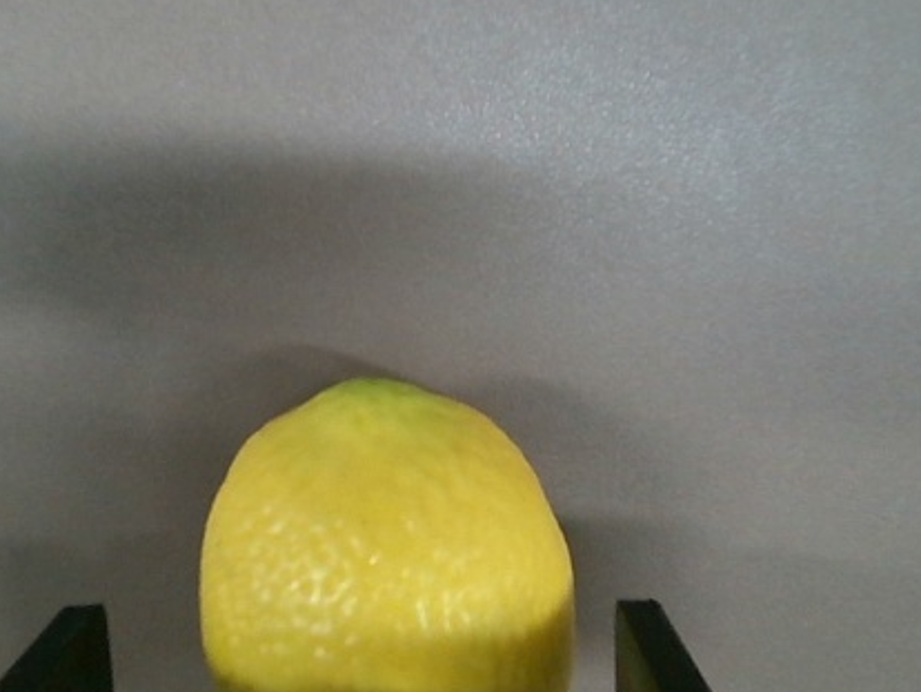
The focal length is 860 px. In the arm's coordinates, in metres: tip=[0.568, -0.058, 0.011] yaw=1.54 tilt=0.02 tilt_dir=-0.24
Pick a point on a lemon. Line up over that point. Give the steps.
Lemon: pixel (383, 592)
Where the gripper would land: (364, 615)
Error right in the picture ≈ 0.005 m
Error up in the picture ≈ 0.025 m
Picture right, in the arm's axes = (cos(yaw), sin(yaw)) = (cos(1.54), sin(1.54)) = (0.031, 1.000)
Picture up, in the arm's axes = (-sin(yaw), cos(yaw)) = (-1.000, 0.031)
Move = error right * picture right + error up * picture up = 0.005 * (0.031, 1.000) + 0.025 * (-1.000, 0.031) = (-0.025, 0.006) m
Target = tip + move = (0.568, -0.058) + (-0.025, 0.006) = (0.543, -0.052) m
Length of the move = sqrt((-0.025)^2 + 0.006^2) = 0.026 m
Already lined up (within 0.02 m)? 0.026 >= 0.02, so no
